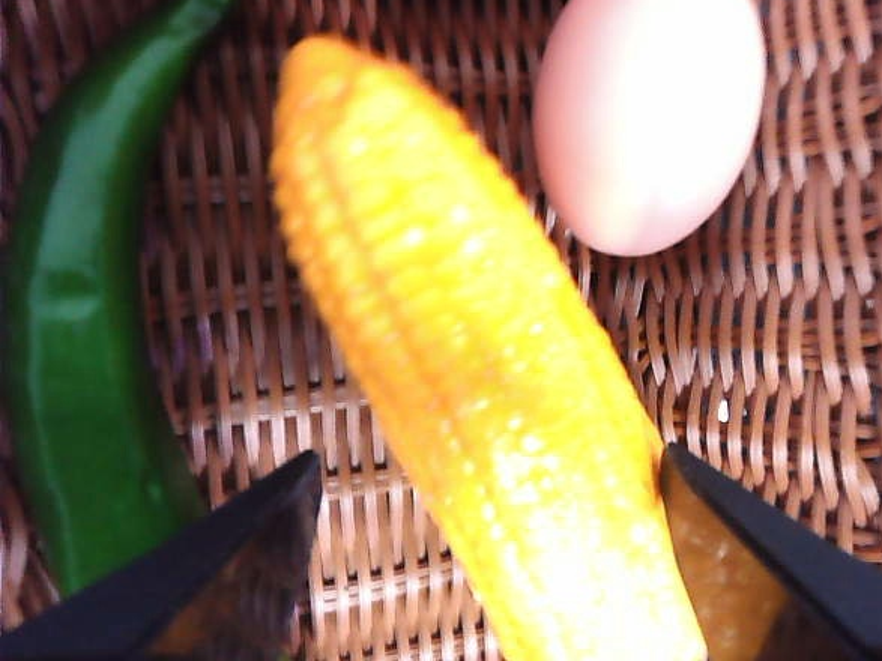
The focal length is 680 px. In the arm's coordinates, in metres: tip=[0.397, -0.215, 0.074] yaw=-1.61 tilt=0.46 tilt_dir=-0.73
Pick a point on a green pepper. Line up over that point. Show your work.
Green pepper: at (75, 331)
Spot straight below the gripper: (497, 465)
Offset right in the picture: about -0.069 m
Offset up in the picture: about 0.026 m
Picture right, in the arm's axes = (cos(yaw), sin(yaw)) = (cos(-1.61), sin(-1.61)) = (-0.039, -0.999)
Picture up, in the arm's axes = (-sin(yaw), cos(yaw)) = (0.999, -0.039)
Move = offset right * picture right + offset up * picture up = -0.069 * (-0.039, -0.999) + 0.026 * (0.999, -0.039) = (0.029, 0.068) m
New position = tip + move = (0.397, -0.215) + (0.029, 0.068) = (0.426, -0.147) m
Distance to move = sqrt(0.029^2 + 0.068^2) = 0.074 m
Lined up before the move (within 0.02 m)? 0.074 >= 0.02, so no
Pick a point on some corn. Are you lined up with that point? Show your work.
Corn: at (481, 392)
Spot straight below the gripper: (497, 465)
Offset right in the picture: about -0.008 m
Offset up in the picture: about 0.016 m
Picture right, in the arm's axes = (cos(yaw), sin(yaw)) = (cos(-1.61), sin(-1.61)) = (-0.039, -0.999)
Picture up, in the arm's axes = (-sin(yaw), cos(yaw)) = (0.999, -0.039)
Move = offset right * picture right + offset up * picture up = -0.008 * (-0.039, -0.999) + 0.016 * (0.999, -0.039) = (0.016, 0.007) m
New position = tip + move = (0.397, -0.215) + (0.016, 0.007) = (0.413, -0.208) m
Distance to move = sqrt(0.016^2 + 0.007^2) = 0.017 m
Lined up (within 0.02 m)? 0.017 < 0.02, so yes
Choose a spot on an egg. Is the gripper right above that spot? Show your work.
Egg: at (649, 98)
Spot straight below the gripper: (497, 465)
Offset right in the picture: about 0.029 m
Offset up in the picture: about 0.067 m
Picture right, in the arm's axes = (cos(yaw), sin(yaw)) = (cos(-1.61), sin(-1.61)) = (-0.039, -0.999)
Picture up, in the arm's axes = (-sin(yaw), cos(yaw)) = (0.999, -0.039)
Move = offset right * picture right + offset up * picture up = 0.029 * (-0.039, -0.999) + 0.067 * (0.999, -0.039) = (0.066, -0.032) m
New position = tip + move = (0.397, -0.215) + (0.066, -0.032) = (0.463, -0.247) m
Distance to move = sqrt(0.066^2 + (-0.032)^2) = 0.073 m
Lined up (within 0.02 m)? 0.073 >= 0.02, so no
